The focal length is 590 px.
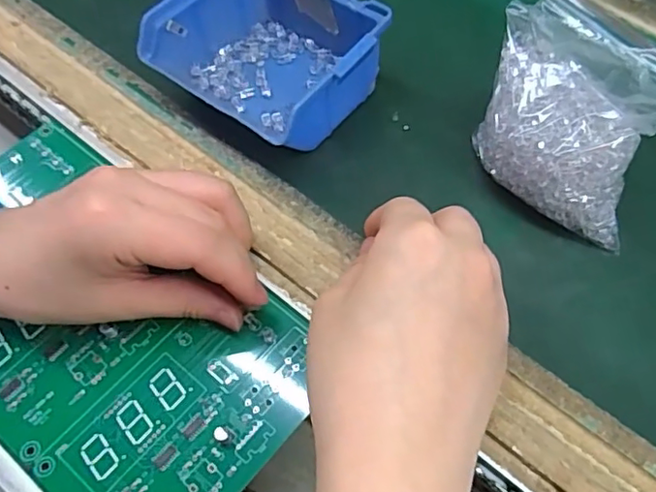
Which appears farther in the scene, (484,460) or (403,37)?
(403,37)

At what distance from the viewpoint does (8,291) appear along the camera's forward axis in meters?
0.255

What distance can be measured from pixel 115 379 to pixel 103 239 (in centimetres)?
7.8

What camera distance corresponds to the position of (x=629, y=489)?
225mm

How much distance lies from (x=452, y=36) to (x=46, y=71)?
0.241 metres

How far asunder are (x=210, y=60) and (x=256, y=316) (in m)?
0.162

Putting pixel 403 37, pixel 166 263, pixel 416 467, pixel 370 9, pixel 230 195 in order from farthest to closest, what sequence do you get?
pixel 403 37 → pixel 370 9 → pixel 230 195 → pixel 166 263 → pixel 416 467

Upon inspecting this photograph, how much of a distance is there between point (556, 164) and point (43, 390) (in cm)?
25.4

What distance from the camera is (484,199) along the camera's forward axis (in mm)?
303

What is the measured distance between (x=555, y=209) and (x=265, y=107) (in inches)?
6.61

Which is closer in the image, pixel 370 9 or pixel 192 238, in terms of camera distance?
pixel 192 238

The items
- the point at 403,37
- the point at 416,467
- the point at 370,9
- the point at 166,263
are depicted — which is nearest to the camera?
the point at 416,467

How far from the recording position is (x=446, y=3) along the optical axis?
0.382 metres

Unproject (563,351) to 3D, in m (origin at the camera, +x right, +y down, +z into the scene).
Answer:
(0.107, 0.048, 0.256)

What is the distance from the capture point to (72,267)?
0.245 m

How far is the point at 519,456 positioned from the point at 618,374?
2.32 inches

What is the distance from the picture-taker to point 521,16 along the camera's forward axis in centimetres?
28.1

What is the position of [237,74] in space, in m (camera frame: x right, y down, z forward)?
(-0.051, -0.099, 0.351)

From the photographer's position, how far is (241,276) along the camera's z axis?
0.252 meters

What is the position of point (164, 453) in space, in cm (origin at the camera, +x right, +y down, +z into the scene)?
(-7.0, 9.0, 25.9)

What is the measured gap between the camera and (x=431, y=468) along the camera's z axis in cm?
17.4

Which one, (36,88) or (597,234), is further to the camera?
(36,88)

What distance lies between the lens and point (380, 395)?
7.16 inches
